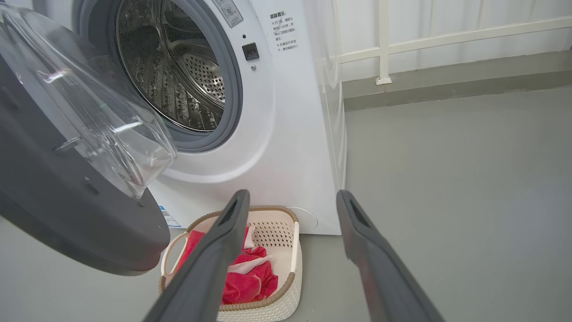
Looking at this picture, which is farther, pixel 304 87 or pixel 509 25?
pixel 509 25

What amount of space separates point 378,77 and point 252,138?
3.282 feet

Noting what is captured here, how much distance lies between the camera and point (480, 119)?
2.691 ft

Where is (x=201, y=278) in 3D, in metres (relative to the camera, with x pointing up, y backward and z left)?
(-0.029, -0.065, 0.024)

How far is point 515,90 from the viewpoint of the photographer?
901 millimetres

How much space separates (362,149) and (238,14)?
683mm

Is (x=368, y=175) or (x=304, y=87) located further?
(x=368, y=175)

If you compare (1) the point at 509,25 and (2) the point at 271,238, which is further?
(1) the point at 509,25

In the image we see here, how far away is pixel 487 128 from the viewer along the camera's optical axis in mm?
762

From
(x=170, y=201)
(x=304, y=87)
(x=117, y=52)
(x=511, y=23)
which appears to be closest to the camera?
(x=304, y=87)

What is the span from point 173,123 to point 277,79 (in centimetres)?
36.2

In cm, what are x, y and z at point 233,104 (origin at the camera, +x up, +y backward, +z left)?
(13.8, -40.3, 9.3)

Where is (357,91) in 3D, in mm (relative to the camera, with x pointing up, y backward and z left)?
(457, -1132, -379)

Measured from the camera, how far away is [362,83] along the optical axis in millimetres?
1190

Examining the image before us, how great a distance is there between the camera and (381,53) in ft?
3.45

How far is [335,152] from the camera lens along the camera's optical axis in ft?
1.49

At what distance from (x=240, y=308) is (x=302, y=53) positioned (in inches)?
16.15

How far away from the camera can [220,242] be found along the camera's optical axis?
3.08 inches

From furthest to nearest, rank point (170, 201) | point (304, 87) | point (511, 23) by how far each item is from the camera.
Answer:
1. point (511, 23)
2. point (170, 201)
3. point (304, 87)

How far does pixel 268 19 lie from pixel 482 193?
0.66 m

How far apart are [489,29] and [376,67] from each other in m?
0.49

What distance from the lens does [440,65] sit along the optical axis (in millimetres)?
1109

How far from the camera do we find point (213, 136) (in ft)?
1.52
